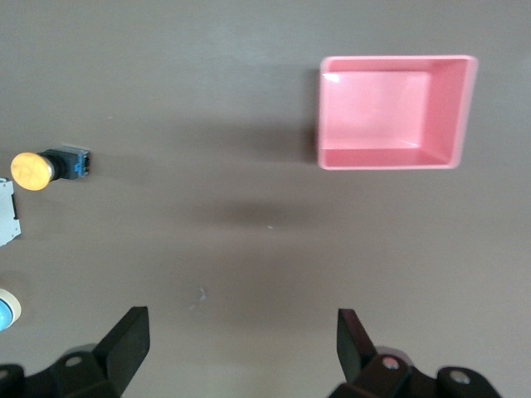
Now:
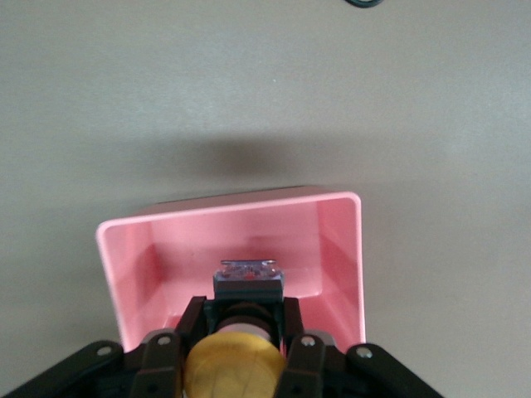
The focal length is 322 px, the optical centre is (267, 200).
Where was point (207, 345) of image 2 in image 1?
moved
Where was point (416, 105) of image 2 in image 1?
[511, 15]
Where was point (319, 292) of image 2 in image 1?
[417, 147]
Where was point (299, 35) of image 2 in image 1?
out of view
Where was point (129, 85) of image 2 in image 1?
out of view
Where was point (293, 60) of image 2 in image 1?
out of view
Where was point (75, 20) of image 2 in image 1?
out of view
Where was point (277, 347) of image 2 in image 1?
moved
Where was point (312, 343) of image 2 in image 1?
on the gripper
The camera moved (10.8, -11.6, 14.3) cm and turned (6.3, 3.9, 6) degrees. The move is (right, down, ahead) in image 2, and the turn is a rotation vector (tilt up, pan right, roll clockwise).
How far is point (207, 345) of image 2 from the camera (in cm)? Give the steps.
In image 1: it moved, so can't triangulate
Estimated depth ≈ 11.3 cm
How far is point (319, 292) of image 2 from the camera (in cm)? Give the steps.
In image 1: (417, 147)
Lens distortion: small
With the camera's turn undone = (417, 147) rotated by (-6.3, -3.9, -6) degrees = (385, 170)
Disparity in y = 170 - 292 = -122 px
Pixels from centre = 170 - 200 = -30 px
Depth = (focal length × move down - pixels from centre × move ahead) / disparity = (322 × (-11.6) - (-30) × 14.3) / (-122) = (-3735.2 - (-429)) / (-122) = -3306.2 / (-122) = 27.1 cm
